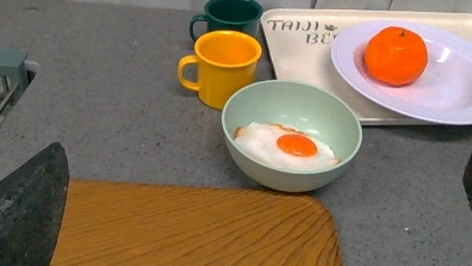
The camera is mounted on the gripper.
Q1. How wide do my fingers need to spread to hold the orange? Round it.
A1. Approximately 7 cm.

